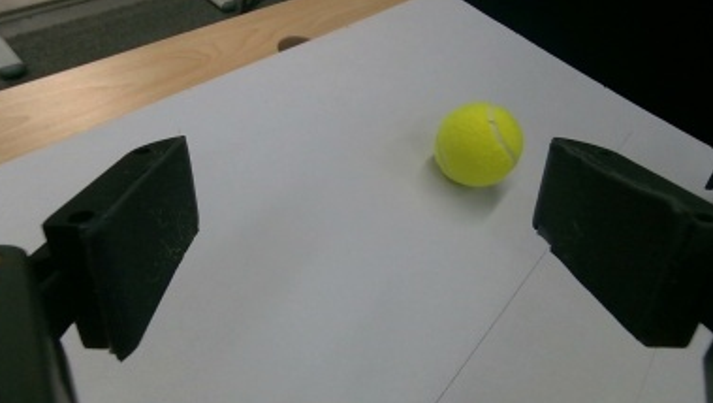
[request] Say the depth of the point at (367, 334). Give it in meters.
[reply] 0.249
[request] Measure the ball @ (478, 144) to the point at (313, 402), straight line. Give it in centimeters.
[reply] 20.3
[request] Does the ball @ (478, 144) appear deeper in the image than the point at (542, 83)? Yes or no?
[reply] no
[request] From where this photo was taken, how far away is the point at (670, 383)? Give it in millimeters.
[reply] 278
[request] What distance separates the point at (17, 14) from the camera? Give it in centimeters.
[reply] 136.7
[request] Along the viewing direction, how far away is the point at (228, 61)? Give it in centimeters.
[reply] 41.2
